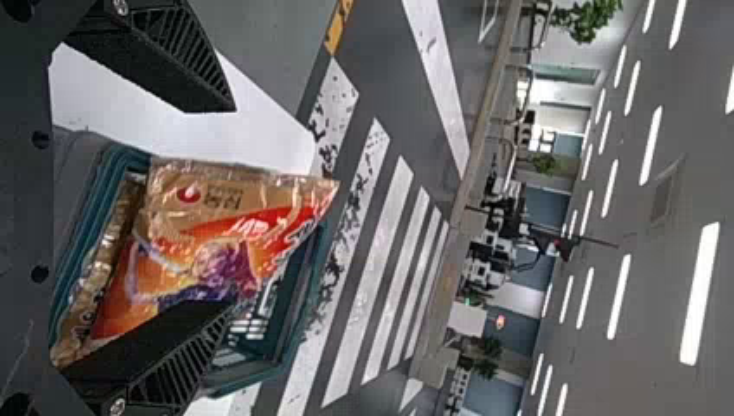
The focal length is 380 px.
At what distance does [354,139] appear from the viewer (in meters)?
2.50

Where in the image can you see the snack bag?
(194, 229)

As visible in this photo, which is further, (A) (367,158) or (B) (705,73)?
(B) (705,73)

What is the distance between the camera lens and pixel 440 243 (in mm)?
6085

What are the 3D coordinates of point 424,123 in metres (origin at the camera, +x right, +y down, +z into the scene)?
(0.588, -0.837, 3.822)

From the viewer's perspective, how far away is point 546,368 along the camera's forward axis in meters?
10.19

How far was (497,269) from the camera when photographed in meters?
9.53

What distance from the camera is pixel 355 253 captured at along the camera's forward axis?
2.98m

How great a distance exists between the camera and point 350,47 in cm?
218.5

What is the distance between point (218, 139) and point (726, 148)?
15.731ft

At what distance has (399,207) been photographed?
3707mm

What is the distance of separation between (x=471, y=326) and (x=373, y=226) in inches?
249.59

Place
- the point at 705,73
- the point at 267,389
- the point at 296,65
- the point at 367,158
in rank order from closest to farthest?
the point at 296,65
the point at 267,389
the point at 367,158
the point at 705,73

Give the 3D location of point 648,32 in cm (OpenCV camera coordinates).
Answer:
(626.1, -388.2, 828.2)

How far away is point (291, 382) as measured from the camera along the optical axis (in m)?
2.49

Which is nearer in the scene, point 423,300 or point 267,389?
point 267,389

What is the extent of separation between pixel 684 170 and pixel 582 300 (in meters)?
4.32

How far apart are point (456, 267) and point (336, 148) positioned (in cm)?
560.9
